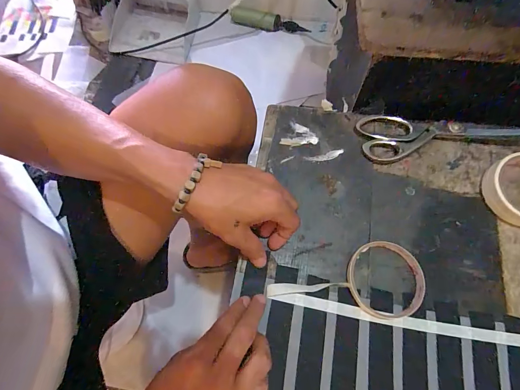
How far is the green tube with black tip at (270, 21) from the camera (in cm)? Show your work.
Edges: (229, 12), (310, 31)
Actual size ≈ 28.3 cm
Size in the image = √((310 - 229)² + (31 - 12)²) = 83 px
Focal length ≈ 290 px
Depth = focal length × actual size / size in the image = 290 × 28.3 / 83 = 98.9 cm
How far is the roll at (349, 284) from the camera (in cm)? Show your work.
Edges: (269, 285), (414, 313)
Actual size ≈ 16.6 cm
Size in the image = √((414 - 269)² + (313 - 285)²) = 148 px
Depth = focal length × actual size / size in the image = 290 × 16.6 / 148 = 32.5 cm
